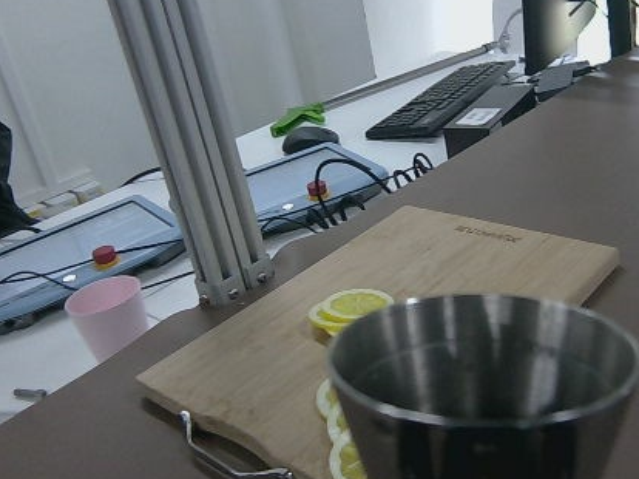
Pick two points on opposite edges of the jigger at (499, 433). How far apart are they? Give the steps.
Real size ≈ 3.6 cm
Edge pixels: (352, 433), (616, 433)
Size in pixels = 616 − 352 = 264 px
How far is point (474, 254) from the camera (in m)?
0.642
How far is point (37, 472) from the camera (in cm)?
48.3
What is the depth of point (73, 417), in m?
0.532
